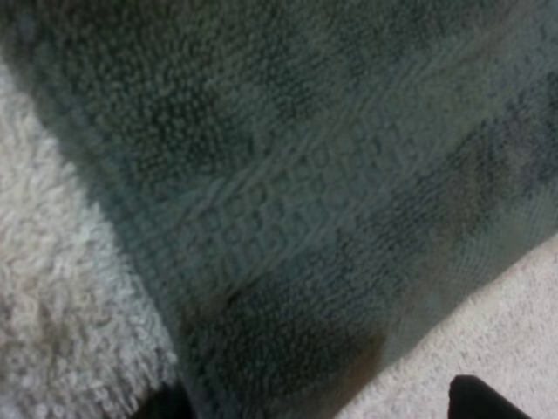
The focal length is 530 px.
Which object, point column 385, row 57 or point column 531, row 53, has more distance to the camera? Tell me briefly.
The more distant is point column 531, row 53.
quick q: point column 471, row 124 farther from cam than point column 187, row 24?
Yep.
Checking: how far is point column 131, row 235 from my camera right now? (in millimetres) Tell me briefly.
Close to 88 mm.
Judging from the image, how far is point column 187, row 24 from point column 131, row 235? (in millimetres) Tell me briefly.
Straight line: 35 mm.
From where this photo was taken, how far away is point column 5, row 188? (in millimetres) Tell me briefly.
About 76 mm.
